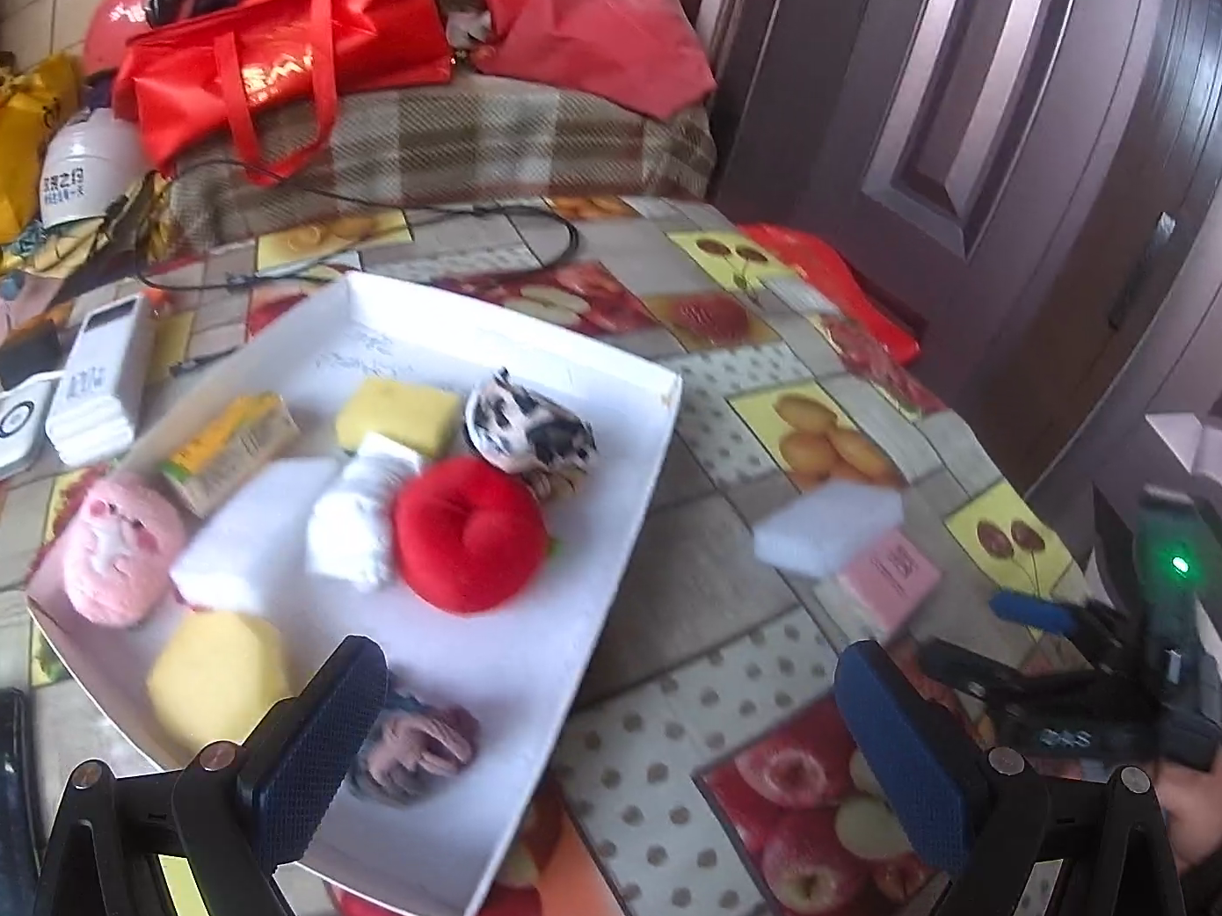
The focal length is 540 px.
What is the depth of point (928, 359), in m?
0.681
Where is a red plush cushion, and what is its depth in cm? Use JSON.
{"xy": [469, 535], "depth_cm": 20.8}
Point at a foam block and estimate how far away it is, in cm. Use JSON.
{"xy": [825, 527], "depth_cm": 27.8}
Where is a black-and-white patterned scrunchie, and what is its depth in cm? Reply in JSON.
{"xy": [530, 434], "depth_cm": 22.4}
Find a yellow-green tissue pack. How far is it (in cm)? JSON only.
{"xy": [236, 452], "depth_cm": 21.9}
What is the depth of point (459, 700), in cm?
20.8
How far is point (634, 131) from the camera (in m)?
0.588
